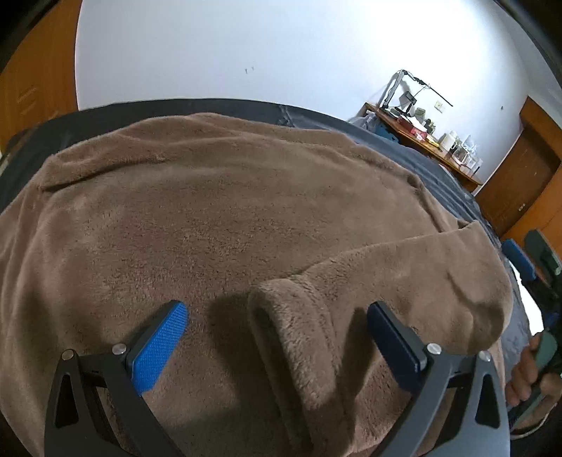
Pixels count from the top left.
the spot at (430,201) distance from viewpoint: 0.269m
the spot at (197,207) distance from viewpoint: 0.153m
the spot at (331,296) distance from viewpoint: 0.112m
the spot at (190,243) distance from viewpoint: 0.137m
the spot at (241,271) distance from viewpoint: 0.137m
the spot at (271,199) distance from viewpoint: 0.177m
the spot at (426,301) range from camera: 0.147m
